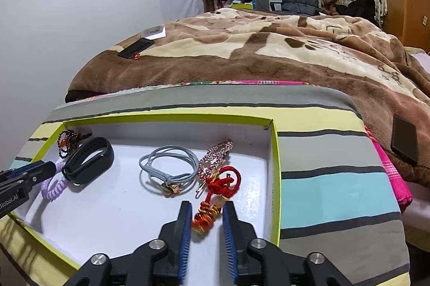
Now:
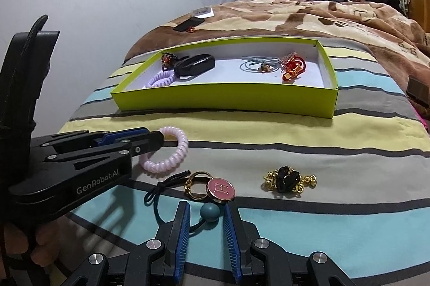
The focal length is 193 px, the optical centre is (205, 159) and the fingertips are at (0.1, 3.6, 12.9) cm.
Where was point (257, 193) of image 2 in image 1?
out of view
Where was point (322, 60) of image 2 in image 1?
[271, 159]
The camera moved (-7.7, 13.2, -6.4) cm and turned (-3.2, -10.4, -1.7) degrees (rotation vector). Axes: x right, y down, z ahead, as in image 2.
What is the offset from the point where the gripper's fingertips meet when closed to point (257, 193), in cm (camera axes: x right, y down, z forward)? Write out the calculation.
In image 1: out of view, so can't triangulate
Depth by eye ≈ 12.9 cm
Right of the camera ≈ 3.6 cm
Down from the camera ≈ 2.4 cm
From the fingertips = (right, down, depth) − fingertips = (3.6, 2.4, 12.9) − (0.1, 3.6, 12.9) = (3.5, -1.2, 0.0) cm
If I closed now, would that point be between the fingertips? maybe
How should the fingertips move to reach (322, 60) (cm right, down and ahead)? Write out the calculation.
In image 1: (271, 159)
Lens distortion: too large to triangulate
Depth by eye ≈ 19.4 cm
Right of the camera ≈ 15.3 cm
Down from the camera ≈ -13.0 cm
From the fingertips = (right, down, depth) − fingertips = (15.3, -13.0, 19.4) − (0.1, 3.6, 12.9) = (15.2, -16.6, 6.5) cm
If I closed now, would that point be between the fingertips? no
